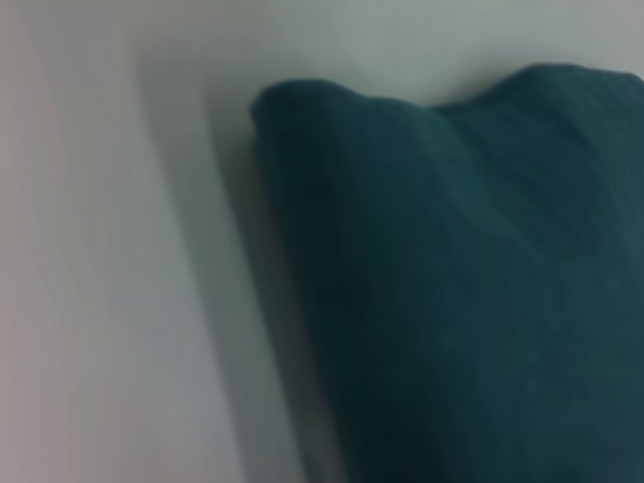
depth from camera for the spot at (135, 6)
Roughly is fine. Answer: 19 centimetres
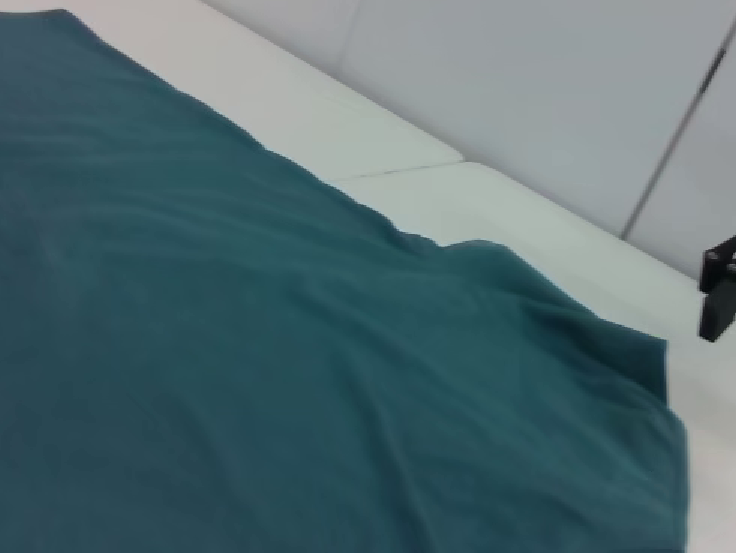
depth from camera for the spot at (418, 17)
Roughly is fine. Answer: 97 centimetres
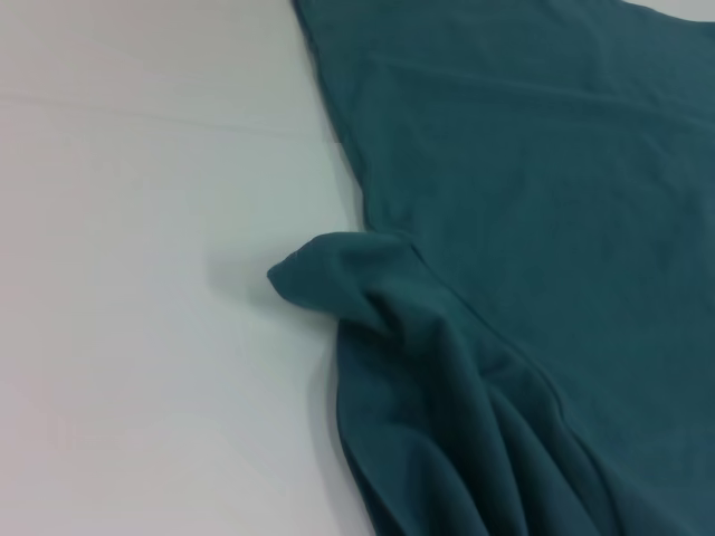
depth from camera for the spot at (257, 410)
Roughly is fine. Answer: 24 centimetres
